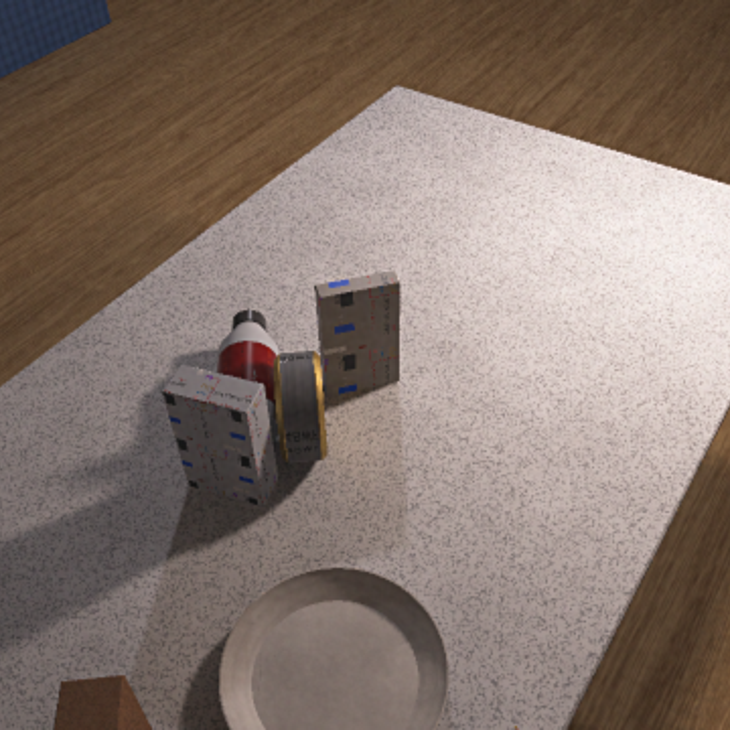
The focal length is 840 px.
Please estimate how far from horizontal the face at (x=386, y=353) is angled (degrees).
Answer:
Approx. 90°
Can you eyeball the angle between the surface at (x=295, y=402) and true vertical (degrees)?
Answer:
Approx. 53°
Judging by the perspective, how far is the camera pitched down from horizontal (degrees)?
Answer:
Approx. 46°
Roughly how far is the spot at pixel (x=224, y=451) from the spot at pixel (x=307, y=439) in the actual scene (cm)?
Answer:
Approx. 6.1 cm
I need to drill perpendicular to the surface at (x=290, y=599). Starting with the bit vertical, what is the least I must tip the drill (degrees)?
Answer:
Approx. 31°
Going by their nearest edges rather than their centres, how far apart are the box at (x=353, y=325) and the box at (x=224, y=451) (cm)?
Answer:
Approx. 9.2 cm
